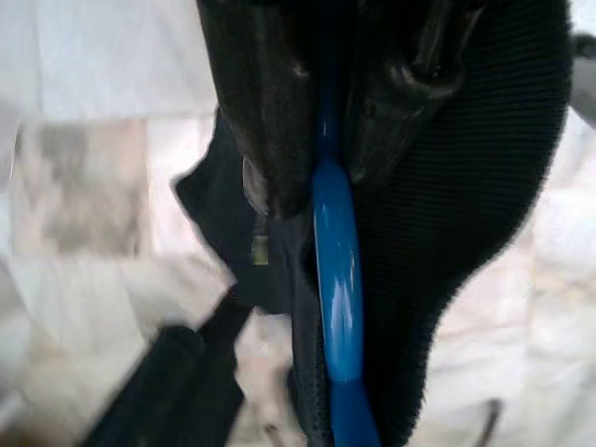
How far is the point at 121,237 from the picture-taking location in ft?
2.97

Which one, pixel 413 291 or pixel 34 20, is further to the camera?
pixel 34 20

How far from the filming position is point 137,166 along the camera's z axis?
32.77 inches

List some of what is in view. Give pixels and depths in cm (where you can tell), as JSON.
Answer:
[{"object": "blue hanger", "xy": [337, 280]}, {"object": "dark garment", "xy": [465, 204], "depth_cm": 7.6}]

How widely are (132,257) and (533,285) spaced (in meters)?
0.93

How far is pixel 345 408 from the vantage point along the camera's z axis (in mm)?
76

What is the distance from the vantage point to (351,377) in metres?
0.08

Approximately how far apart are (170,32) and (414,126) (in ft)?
2.60

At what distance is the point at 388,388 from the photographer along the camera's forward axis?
8.1 cm

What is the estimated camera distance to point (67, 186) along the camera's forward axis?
88.0 centimetres

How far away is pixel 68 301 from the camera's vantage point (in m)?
1.01

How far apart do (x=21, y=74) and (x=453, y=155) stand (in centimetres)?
101.4

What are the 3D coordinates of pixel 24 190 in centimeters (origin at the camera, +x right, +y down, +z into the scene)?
(-67.6, -9.3, 90.4)

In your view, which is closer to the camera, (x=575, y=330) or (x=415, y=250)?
(x=415, y=250)

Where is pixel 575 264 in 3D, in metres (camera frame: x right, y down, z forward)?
(0.572, 0.076, 0.751)

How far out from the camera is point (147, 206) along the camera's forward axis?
0.86 metres

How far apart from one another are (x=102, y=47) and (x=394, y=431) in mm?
892
